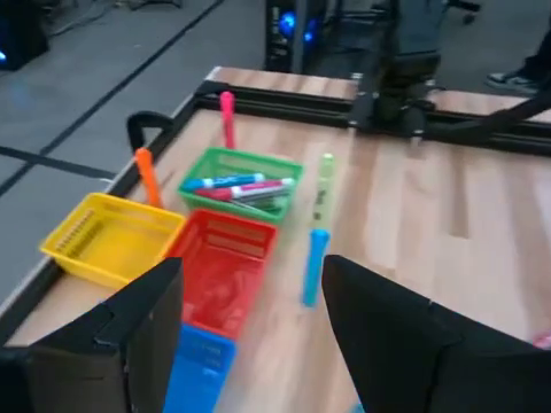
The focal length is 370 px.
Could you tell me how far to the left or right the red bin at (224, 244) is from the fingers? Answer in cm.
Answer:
1 centimetre left.
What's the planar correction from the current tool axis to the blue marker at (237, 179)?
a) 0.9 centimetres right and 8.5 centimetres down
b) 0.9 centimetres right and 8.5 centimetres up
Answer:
a
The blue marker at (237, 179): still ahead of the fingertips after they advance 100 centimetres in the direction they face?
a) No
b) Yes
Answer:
a
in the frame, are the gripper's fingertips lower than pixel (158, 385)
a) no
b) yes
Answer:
a
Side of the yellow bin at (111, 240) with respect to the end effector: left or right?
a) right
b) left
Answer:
b
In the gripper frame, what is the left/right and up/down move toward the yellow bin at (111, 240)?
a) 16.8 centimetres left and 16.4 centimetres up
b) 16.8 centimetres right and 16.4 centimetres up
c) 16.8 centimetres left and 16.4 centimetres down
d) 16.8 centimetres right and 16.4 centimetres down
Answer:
c
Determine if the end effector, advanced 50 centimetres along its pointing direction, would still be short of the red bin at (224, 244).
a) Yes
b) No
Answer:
b
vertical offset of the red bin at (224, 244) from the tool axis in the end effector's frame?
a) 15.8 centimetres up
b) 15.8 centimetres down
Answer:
b
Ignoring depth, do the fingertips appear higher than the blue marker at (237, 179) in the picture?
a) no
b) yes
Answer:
a
